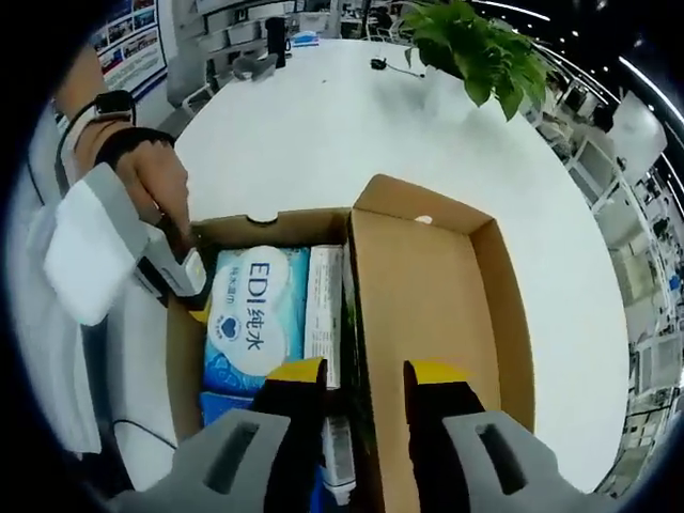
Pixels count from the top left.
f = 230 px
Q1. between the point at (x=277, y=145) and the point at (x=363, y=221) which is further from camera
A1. It would be the point at (x=277, y=145).

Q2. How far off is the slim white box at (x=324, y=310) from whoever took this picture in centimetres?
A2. Approximately 16.8 centimetres.

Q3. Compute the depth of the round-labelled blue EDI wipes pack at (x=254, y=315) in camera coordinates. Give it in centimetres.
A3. Somewhere near 16.3 centimetres.

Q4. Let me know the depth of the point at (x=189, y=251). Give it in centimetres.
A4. Close to 13.1 centimetres.

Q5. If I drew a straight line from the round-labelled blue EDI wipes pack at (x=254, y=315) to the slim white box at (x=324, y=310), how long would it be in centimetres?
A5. 5.7 centimetres

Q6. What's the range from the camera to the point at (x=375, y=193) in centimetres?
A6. 17.2 centimetres or so.

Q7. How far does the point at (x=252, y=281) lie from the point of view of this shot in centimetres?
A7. Somewhere near 17.5 centimetres.

